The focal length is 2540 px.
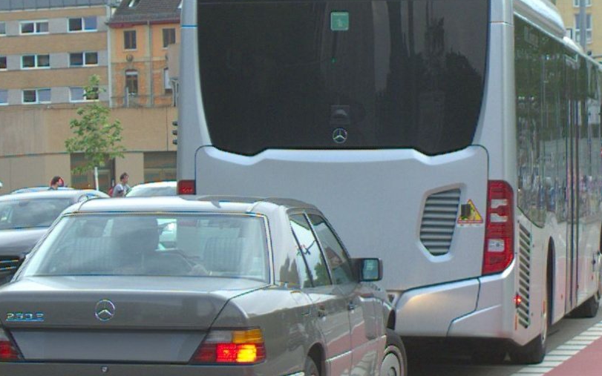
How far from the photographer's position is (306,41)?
18687mm

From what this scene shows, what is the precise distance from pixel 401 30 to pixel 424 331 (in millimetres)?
2182

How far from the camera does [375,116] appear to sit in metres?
18.6

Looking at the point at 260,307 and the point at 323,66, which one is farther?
the point at 323,66

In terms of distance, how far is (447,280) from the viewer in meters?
18.5

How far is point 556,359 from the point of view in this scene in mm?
21287

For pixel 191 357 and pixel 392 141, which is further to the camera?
pixel 392 141

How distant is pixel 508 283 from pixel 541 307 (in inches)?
17.7

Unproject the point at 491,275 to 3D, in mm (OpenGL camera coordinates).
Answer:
(1376, -626, -18417)

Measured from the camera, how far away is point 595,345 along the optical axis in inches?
946

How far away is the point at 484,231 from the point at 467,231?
14 centimetres

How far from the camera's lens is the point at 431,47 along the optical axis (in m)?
18.4

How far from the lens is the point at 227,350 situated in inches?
480

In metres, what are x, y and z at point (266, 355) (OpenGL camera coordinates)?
(-0.17, -0.80, -12.14)

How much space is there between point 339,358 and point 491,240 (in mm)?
5050

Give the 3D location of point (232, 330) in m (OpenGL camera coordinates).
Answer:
(-0.33, -0.68, -12.16)

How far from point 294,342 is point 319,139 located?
6332mm

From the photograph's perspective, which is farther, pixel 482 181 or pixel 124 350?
pixel 482 181

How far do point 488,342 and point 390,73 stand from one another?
2.48 meters

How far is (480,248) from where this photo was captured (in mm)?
18420

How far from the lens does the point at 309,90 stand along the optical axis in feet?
61.3
